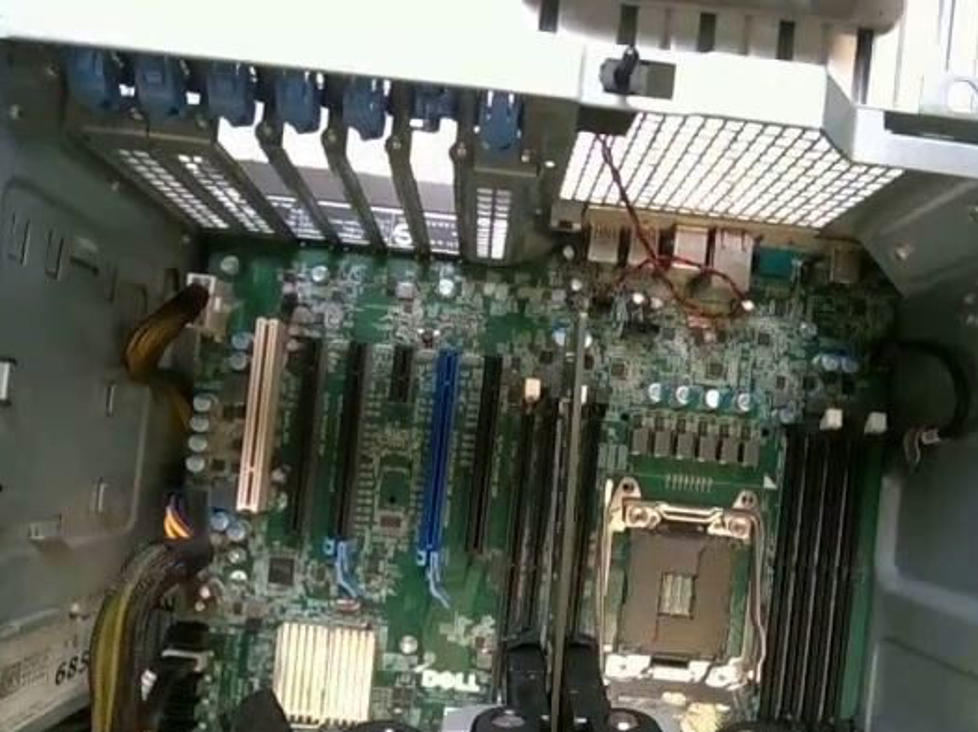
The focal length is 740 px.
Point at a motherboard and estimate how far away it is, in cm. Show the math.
Location: (420, 433)
Edge pixels: (183, 495), (781, 495)
Size in pixels = 781 - 183 = 598 px
Actual size ≈ 26.9 cm
Distance from the camera = focal length · actual size / size in pixels = 740 · 26.9 / 598 = 33.3 cm
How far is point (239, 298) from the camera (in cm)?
33.6
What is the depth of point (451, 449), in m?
0.34
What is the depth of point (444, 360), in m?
0.33
